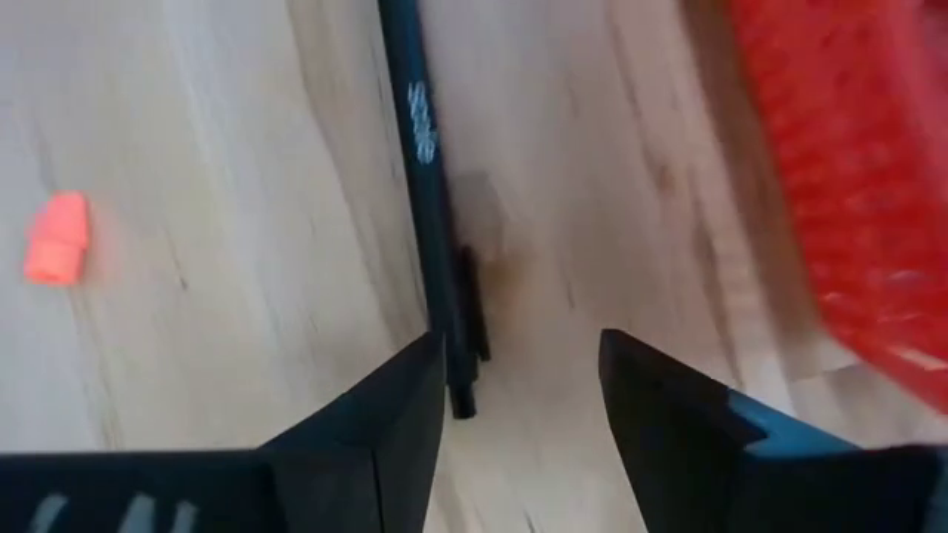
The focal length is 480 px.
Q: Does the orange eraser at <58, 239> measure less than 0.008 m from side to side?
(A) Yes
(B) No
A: (B)
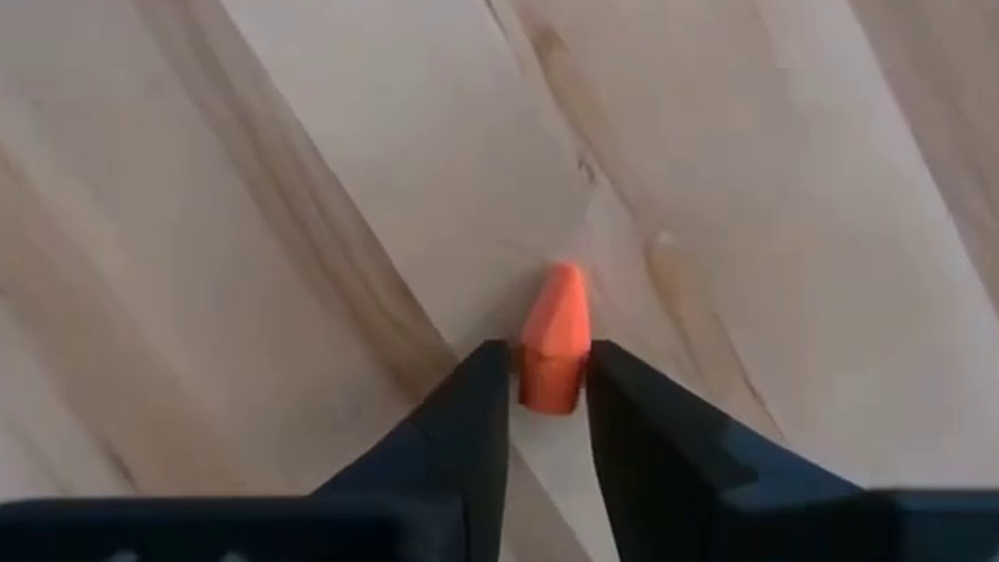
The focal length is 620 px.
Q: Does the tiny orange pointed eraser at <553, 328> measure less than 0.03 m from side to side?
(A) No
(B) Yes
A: (B)
